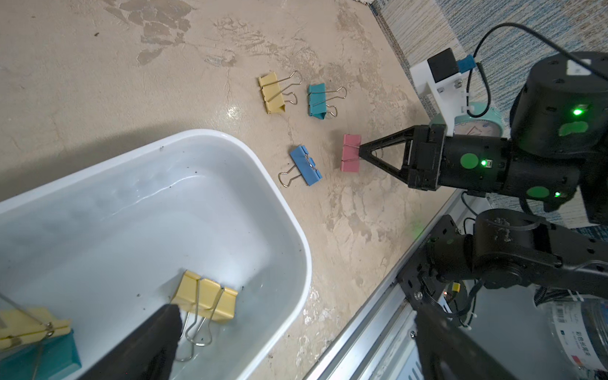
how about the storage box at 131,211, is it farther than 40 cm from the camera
no
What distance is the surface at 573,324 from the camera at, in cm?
Somewhere near 54.7 cm.
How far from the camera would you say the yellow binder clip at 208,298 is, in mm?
Maybe 213 mm.
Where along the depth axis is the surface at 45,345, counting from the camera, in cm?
It's about 16.1 cm away.
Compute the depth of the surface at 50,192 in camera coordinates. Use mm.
137 mm.
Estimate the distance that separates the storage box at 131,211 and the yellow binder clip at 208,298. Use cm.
Looks like 9.6 cm.
